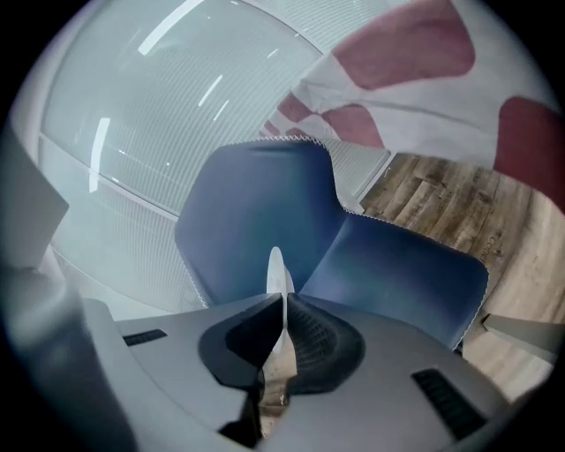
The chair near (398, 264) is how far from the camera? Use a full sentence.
The estimated depth of the chair near (398, 264) from the camera is 24.1 centimeters.
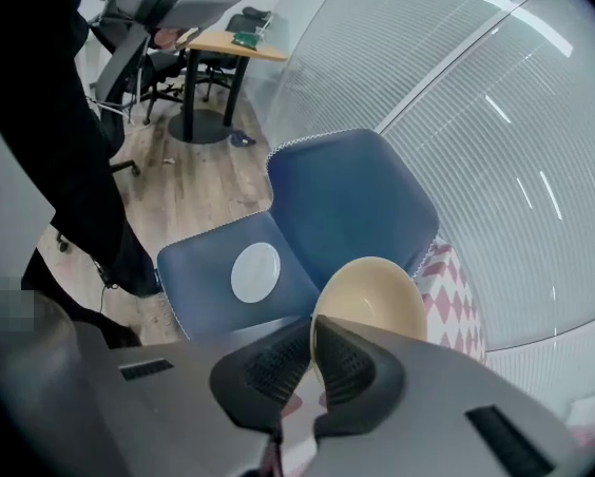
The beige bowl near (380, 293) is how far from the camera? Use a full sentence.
The estimated depth of the beige bowl near (380, 293) from the camera is 13.6 centimeters.
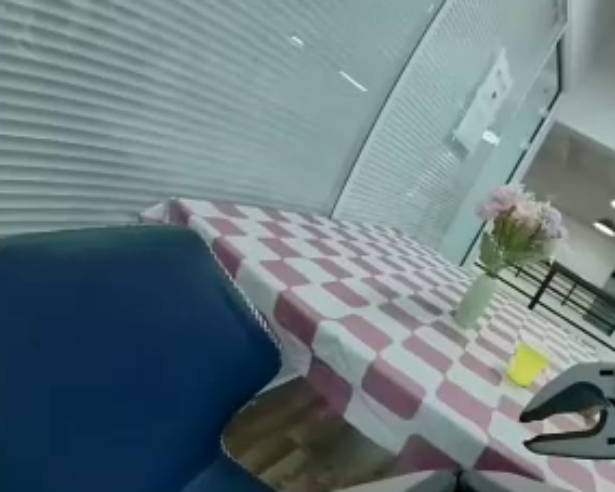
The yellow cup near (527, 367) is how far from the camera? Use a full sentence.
The estimated depth of the yellow cup near (527, 367) from the camera is 45.2 centimeters.
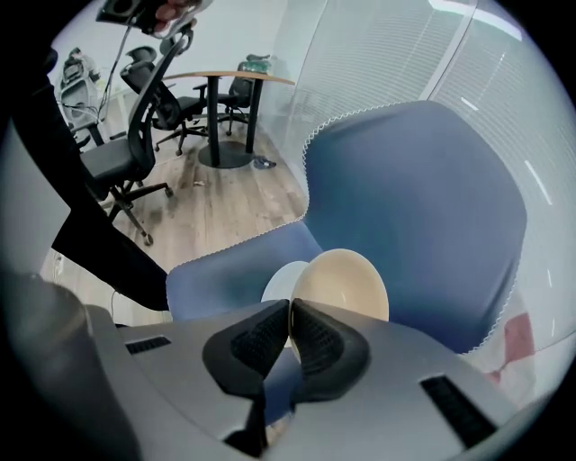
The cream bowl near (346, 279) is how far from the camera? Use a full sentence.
The estimated depth of the cream bowl near (346, 279) from the camera is 14.5 centimeters.
